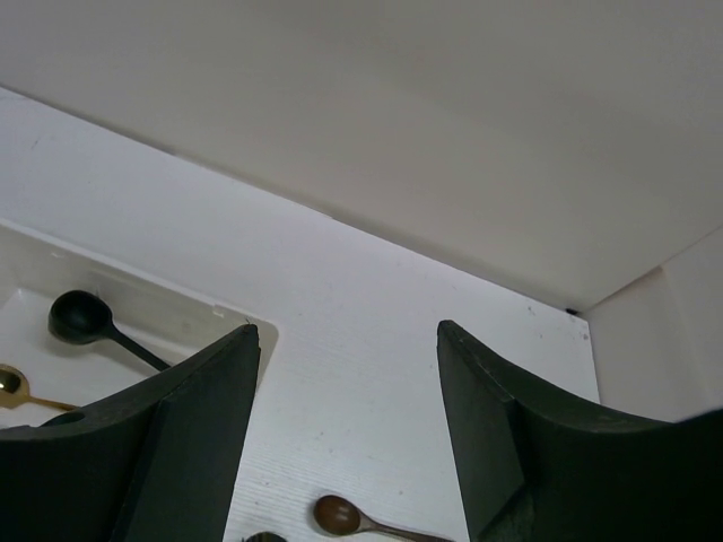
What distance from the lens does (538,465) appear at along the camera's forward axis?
6.3 centimetres

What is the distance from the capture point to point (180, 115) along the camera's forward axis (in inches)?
21.14

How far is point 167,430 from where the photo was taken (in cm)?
8.0

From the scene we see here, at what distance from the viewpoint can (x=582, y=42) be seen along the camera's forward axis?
39.4cm

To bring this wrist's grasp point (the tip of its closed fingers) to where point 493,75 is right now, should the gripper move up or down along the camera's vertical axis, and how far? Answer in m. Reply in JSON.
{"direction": "up", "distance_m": 0.213}

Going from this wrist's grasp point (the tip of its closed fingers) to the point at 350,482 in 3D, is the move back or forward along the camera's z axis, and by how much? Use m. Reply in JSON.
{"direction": "forward", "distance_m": 0.297}

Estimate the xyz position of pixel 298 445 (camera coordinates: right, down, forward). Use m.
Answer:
(-0.065, 0.172, 0.448)

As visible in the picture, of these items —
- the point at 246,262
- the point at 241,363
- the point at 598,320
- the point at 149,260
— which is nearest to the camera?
the point at 241,363

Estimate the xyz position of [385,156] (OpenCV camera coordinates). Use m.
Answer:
(0.026, -0.141, 0.535)

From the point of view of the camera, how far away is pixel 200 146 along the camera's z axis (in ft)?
1.87

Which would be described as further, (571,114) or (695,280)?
(695,280)

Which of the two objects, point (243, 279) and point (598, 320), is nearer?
point (243, 279)

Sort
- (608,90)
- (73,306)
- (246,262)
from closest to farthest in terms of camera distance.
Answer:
1. (73,306)
2. (608,90)
3. (246,262)

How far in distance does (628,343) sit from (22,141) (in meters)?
0.82

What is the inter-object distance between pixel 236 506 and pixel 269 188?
0.39m

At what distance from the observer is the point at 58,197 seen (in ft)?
1.63

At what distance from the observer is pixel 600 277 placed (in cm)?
64.5

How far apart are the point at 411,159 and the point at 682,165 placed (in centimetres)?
29.3

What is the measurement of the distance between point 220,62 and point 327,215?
0.23 m

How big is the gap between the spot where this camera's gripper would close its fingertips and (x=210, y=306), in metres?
0.28

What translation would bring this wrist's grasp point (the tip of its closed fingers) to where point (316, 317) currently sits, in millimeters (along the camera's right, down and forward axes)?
(-51, 33, 385)

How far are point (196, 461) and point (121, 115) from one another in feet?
1.91

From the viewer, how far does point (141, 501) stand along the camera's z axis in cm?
7.1

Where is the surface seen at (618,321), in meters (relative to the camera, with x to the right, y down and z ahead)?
(0.374, 0.069, 0.651)

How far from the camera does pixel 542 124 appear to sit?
0.47 metres

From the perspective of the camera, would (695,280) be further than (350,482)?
Yes

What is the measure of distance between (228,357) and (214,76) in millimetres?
457
